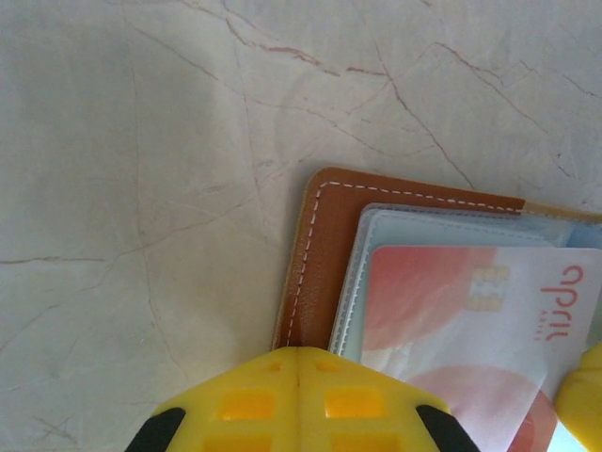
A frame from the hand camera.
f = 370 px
### Which direction, right or left in the image, do you nudge the brown leather wallet seen at <324, 249> to move it nearer the red credit card seen at <470, 321>?
[1] left
[2] right
[2] right

### If a level laser beam moves downward across the image from its top, which of the brown leather wallet seen at <324, 249> or the red credit card seen at <470, 321> does it cross first?
[1] the red credit card
[2] the brown leather wallet
[2] the brown leather wallet

### After rotating the image 180 degrees, would the brown leather wallet seen at <324, 249> be shown lower than the red credit card seen at <470, 321>?
[1] no
[2] yes
[2] yes

### Which way, left or right in the image, would the brown leather wallet seen at <324, 249> be shoved if the red credit card seen at <470, 321> were pushed straight into it?
[1] right
[2] left
[2] left

